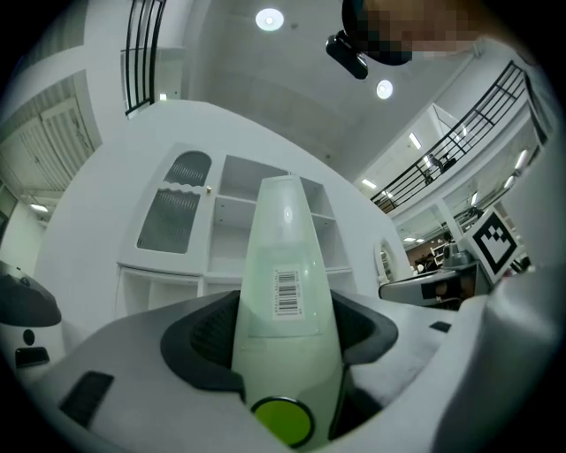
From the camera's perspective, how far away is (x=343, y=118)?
143.65 inches

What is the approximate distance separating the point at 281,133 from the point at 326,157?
2.092m

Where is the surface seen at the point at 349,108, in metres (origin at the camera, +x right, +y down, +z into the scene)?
(2.247, -3.926, 3.334)

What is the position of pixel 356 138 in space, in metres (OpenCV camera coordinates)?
(2.813, -3.305, 4.160)

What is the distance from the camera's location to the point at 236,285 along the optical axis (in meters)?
0.602

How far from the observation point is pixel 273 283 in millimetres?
79

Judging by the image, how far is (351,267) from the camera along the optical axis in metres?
0.663

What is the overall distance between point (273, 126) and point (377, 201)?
4.443 metres

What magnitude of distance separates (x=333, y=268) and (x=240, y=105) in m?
4.916

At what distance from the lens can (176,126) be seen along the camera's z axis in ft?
3.171

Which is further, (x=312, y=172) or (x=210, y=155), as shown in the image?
(x=312, y=172)

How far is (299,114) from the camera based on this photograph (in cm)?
360.5

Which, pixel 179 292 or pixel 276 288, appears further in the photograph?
pixel 179 292

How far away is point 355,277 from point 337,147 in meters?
5.502

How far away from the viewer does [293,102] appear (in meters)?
3.249

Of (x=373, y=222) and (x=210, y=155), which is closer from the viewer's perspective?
(x=210, y=155)

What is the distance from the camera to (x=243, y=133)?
4.421 feet

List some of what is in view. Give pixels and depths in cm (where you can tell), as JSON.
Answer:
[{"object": "box", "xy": [286, 238], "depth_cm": 10.2}, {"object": "white barcode label", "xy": [287, 293], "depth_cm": 7.3}, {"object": "bright green round button", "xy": [284, 421]}]
